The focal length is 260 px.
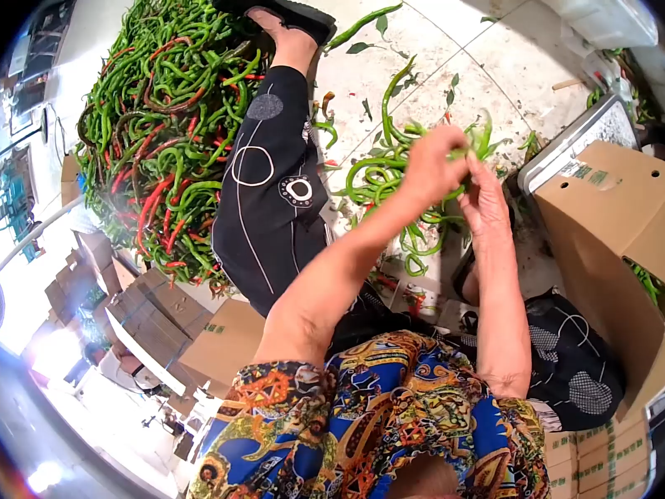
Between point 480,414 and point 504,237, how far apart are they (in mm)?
226

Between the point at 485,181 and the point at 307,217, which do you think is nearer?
the point at 485,181

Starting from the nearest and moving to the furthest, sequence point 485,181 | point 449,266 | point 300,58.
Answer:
point 485,181 → point 300,58 → point 449,266

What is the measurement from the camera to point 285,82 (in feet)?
1.09

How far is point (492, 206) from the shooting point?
0.29 metres

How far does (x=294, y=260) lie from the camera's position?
1.123 ft

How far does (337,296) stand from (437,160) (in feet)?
0.70

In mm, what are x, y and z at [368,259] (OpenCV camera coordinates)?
(45, 12, 315)

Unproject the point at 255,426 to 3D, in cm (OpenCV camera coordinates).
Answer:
(-6.4, 14.1, 16.2)

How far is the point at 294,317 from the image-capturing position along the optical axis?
27.6cm

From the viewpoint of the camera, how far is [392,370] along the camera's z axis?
0.25 metres

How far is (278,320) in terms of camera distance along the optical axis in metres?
0.28

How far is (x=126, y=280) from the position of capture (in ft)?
3.83

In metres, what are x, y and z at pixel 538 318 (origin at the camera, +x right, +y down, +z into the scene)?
(0.327, 0.109, 0.296)

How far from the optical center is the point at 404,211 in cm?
30.6

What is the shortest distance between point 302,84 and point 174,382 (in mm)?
1095

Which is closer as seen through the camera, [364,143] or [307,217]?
[307,217]

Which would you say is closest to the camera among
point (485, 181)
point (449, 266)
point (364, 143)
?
point (485, 181)

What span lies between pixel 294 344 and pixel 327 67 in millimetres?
494

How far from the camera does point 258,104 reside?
0.33 m

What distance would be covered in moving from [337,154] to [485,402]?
1.657 ft

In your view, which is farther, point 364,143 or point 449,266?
point 449,266

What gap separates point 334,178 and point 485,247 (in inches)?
13.74
